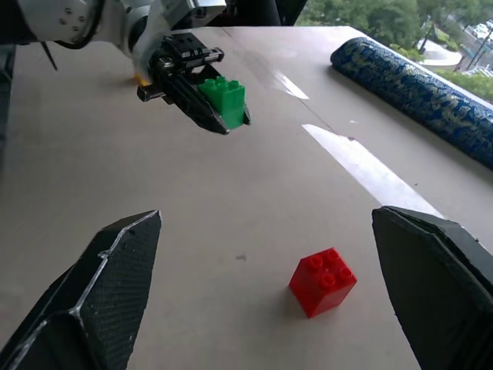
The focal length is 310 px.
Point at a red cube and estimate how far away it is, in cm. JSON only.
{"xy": [323, 281], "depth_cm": 20.8}
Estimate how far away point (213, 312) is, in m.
0.221
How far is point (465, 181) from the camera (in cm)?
40.7
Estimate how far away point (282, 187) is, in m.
0.331
